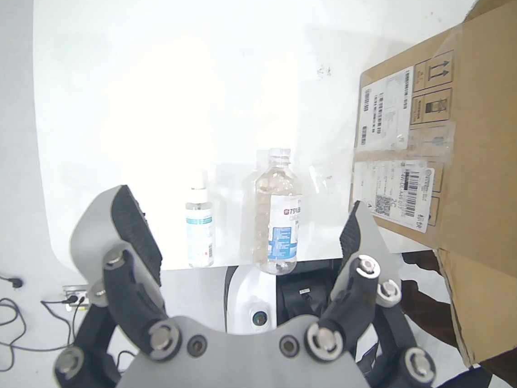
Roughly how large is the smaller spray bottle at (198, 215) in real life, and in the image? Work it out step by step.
Actual size ≈ 14.0 cm
Edges: (197, 170), (201, 267)
Size in the image = sqrt((201 - 197)^2 + (267 - 170)^2) = 97 px
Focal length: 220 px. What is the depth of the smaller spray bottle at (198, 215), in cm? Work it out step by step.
Depth = focal length * actual size / size in the image = 220 * 14.0 / 97 = 31.8 cm
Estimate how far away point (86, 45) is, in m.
0.269
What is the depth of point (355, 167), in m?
0.365
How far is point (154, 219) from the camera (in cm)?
32.5
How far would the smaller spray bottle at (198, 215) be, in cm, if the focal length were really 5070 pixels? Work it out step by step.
Depth = focal length * actual size / size in the image = 5070 * 14.0 / 97 = 731.8 cm
